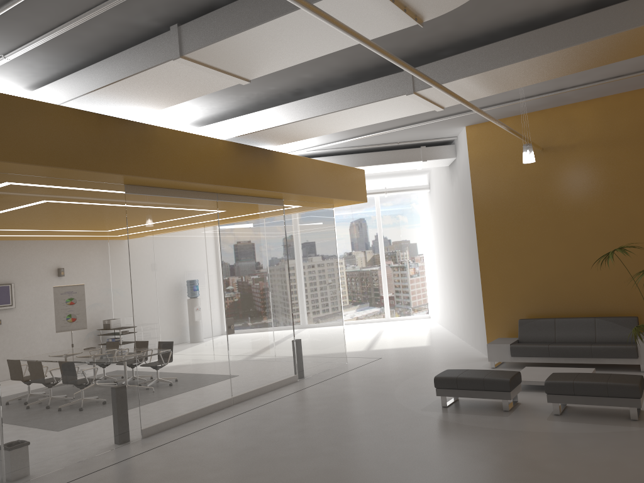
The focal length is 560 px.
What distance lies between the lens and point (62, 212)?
6.51 meters

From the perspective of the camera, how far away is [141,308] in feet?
24.0

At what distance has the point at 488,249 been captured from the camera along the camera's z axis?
35.1 ft

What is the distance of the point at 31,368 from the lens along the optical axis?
6.03 metres

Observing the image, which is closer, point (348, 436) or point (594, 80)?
point (348, 436)

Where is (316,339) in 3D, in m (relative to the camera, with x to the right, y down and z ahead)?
(-0.10, 1.86, 10.61)

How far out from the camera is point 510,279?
10.5 metres

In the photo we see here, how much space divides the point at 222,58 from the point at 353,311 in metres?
14.2

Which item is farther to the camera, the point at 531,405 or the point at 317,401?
the point at 317,401

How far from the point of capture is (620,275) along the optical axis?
947cm

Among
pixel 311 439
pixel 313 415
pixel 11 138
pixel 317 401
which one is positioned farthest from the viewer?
pixel 317 401

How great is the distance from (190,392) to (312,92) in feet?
15.1

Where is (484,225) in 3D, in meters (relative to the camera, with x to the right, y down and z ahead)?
(3.13, -0.31, 10.73)

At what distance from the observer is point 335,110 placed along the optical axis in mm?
7413

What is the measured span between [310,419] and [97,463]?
2629 millimetres

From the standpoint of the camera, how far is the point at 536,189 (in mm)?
10209

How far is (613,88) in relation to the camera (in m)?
9.13

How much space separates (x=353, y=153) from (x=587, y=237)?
5.20 meters

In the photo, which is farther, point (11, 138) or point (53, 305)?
point (53, 305)

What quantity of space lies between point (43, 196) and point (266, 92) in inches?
128

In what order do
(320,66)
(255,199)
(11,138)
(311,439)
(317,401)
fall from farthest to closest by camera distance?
1. (255,199)
2. (317,401)
3. (320,66)
4. (311,439)
5. (11,138)

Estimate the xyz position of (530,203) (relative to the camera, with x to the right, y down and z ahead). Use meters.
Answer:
(3.84, -0.70, 10.26)

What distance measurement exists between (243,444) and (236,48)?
439 centimetres
